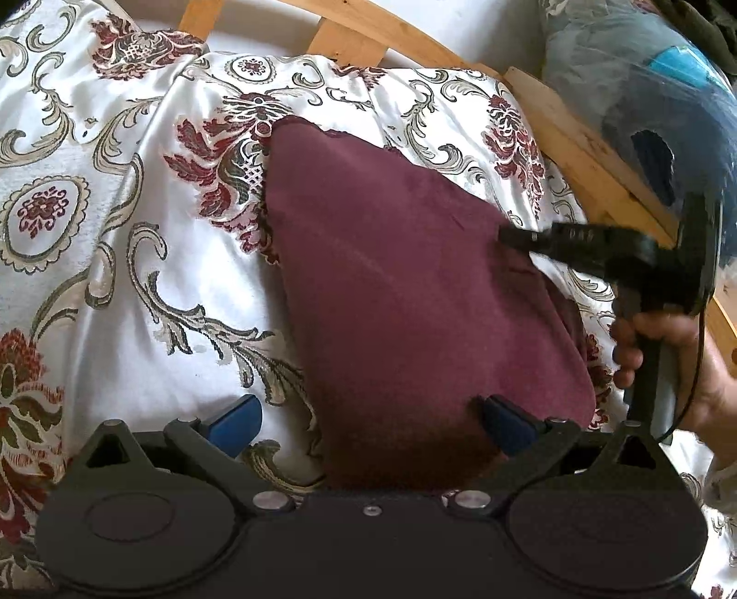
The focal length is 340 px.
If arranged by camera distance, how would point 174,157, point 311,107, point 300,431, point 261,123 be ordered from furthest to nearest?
point 311,107
point 261,123
point 174,157
point 300,431

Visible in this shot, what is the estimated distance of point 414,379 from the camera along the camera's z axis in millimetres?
157

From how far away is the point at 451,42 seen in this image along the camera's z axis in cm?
49.3

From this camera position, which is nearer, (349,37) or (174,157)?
(174,157)

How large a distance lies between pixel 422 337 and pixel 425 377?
0.85 inches

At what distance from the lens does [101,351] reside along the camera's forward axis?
0.118m

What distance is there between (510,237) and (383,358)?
15.2 cm

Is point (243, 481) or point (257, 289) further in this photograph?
point (257, 289)

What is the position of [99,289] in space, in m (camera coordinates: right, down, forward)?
(-0.126, -0.013, 0.123)

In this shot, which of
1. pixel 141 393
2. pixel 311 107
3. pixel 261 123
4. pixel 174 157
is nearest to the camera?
pixel 141 393

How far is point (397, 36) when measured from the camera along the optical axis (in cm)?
39.8

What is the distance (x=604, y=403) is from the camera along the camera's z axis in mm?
260

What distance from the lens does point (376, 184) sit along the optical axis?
8.99 inches

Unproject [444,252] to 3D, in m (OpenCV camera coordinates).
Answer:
(0.046, -0.042, 0.217)

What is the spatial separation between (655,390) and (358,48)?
0.550 meters

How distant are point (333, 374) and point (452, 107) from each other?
1.340 ft

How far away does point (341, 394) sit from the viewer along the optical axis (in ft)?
0.505

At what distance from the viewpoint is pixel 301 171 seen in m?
0.219

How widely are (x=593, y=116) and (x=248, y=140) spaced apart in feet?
1.674

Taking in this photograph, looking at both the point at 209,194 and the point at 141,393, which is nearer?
the point at 141,393

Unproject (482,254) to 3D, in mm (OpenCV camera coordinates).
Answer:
(77, -45, 233)

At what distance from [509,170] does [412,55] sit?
26.4 cm

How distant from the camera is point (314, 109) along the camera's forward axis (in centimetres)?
30.7
